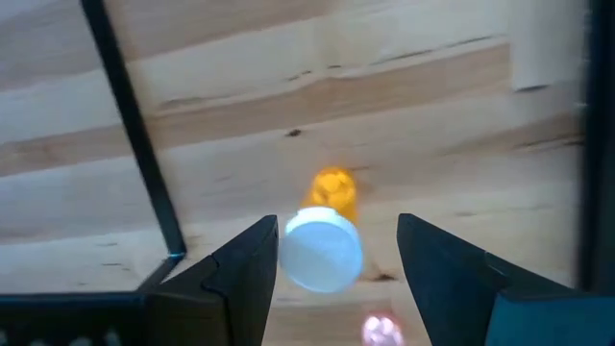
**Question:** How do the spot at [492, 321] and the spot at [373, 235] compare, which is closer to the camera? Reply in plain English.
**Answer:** I'd say the spot at [492, 321].

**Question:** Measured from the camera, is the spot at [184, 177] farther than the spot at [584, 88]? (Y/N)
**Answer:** Y

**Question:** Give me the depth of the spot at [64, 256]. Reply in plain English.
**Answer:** Approximately 7.7 in.

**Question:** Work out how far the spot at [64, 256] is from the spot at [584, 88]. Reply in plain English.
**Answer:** About 11.5 in apart.

